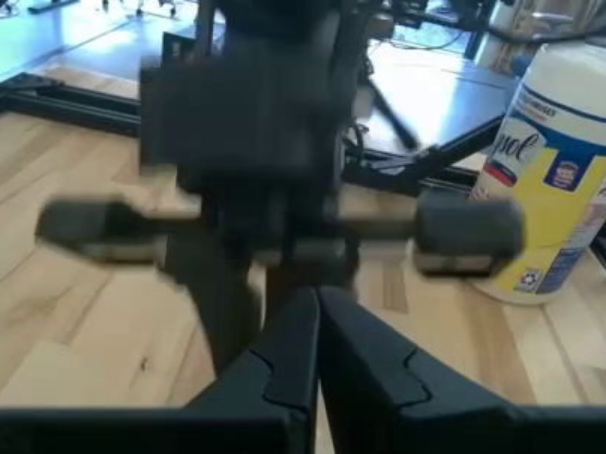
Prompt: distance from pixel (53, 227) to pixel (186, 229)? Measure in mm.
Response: 54 millimetres

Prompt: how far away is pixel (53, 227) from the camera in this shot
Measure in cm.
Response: 18.3 centimetres

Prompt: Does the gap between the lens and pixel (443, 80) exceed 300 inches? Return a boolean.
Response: false

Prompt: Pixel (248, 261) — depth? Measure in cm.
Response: 17.4 centimetres

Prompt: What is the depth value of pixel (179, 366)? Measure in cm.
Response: 31.9 centimetres

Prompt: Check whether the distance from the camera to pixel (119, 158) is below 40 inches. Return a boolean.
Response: true

